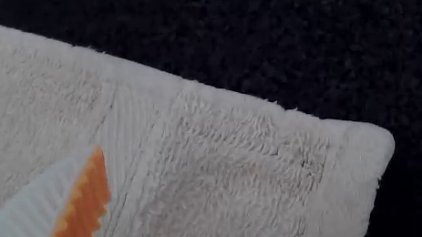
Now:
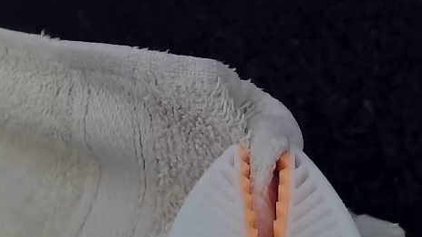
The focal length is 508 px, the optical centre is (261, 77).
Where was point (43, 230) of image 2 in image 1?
out of view
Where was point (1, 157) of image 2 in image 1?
out of view
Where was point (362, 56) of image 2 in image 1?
out of view
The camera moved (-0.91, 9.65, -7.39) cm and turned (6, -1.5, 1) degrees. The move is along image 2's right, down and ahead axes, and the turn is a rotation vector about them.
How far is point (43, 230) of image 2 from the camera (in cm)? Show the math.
In image 1: out of view, so can't triangulate
Depth by eye ≈ 14.5 cm
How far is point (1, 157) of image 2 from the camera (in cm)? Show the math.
In image 1: out of view, so can't triangulate
Depth by eye ≈ 15.9 cm
